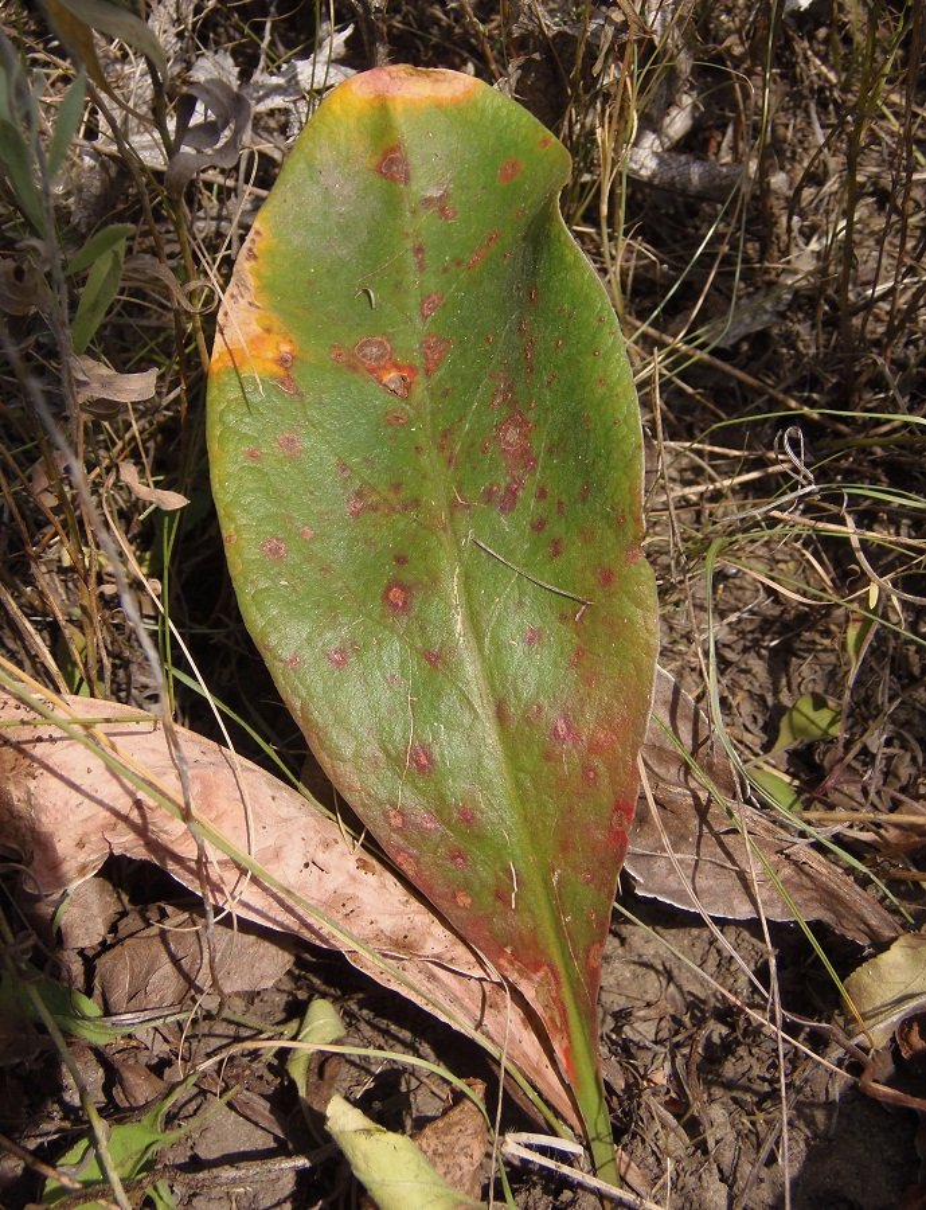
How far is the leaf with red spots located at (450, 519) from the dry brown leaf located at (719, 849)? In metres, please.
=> 0.069m.
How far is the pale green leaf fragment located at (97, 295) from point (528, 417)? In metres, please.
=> 0.065m.
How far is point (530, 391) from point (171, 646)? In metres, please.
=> 0.077m.
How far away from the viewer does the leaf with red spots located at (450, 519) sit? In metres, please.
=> 0.215m.
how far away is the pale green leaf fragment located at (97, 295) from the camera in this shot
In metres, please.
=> 0.202m.
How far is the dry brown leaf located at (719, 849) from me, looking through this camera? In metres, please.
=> 0.231m.
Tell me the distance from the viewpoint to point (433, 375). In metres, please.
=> 0.217m.
